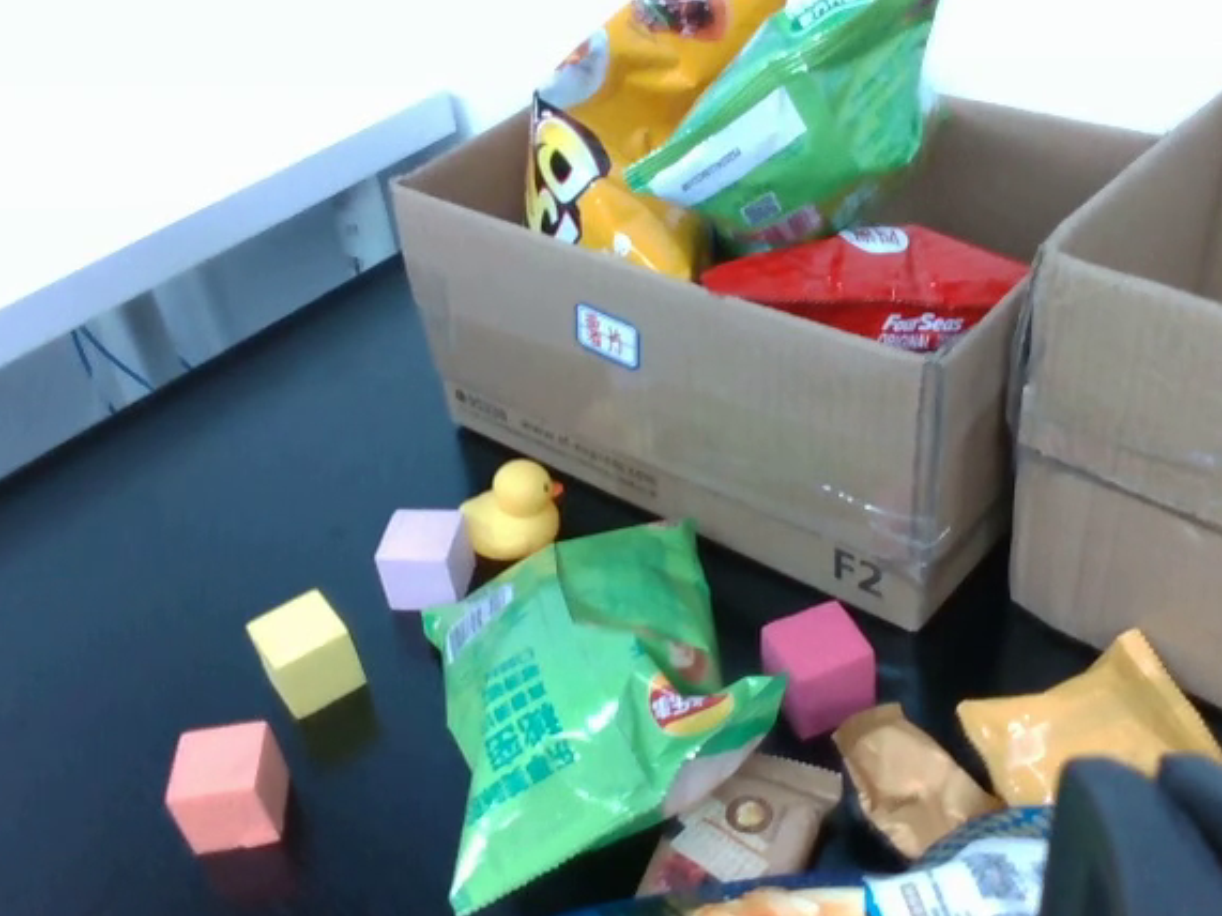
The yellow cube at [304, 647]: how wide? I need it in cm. 3.9
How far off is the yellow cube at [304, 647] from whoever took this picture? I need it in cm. 57.7
